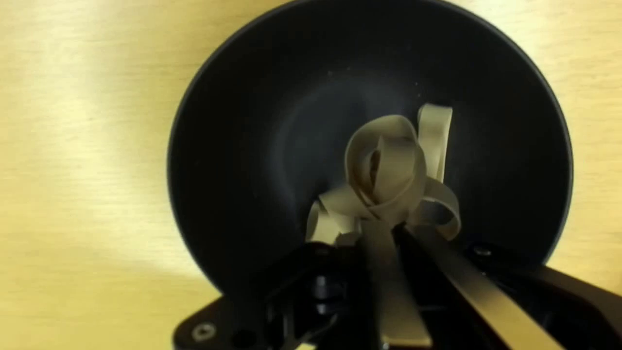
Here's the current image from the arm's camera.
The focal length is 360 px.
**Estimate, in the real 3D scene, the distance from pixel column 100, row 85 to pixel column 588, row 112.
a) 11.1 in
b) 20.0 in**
a

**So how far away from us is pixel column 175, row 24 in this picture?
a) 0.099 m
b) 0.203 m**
b

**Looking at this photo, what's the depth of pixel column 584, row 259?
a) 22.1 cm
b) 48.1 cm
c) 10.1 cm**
a

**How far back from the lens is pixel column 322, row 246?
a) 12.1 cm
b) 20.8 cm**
a

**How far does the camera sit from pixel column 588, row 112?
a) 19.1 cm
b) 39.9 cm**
a

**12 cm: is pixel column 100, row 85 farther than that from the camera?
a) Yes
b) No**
a

